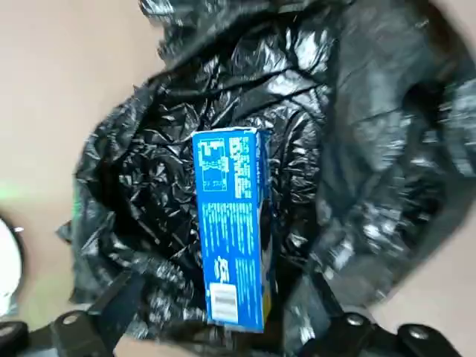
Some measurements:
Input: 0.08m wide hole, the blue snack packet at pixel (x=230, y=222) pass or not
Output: Yes
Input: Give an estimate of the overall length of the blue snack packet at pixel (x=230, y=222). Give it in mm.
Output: 182mm
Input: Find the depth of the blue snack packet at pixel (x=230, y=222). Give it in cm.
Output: 24.6cm
